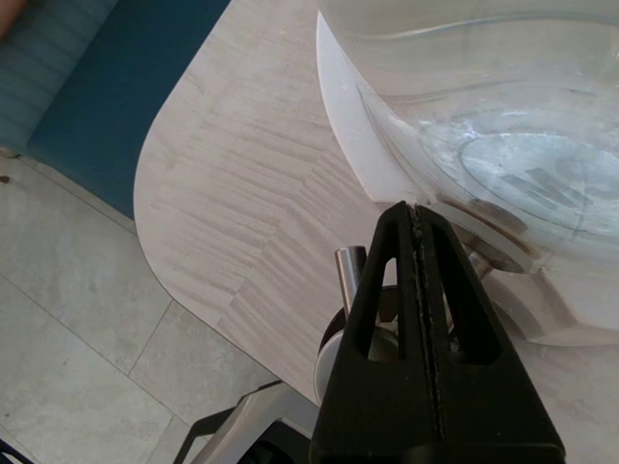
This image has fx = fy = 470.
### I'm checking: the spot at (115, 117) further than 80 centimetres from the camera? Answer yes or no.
Yes

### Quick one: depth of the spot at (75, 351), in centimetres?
146.2 centimetres

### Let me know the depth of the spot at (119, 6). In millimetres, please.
1057 millimetres

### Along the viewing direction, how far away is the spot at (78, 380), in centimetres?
143.4 centimetres

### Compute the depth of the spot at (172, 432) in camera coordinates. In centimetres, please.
126.7 centimetres

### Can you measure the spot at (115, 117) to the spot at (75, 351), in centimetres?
81.4 centimetres

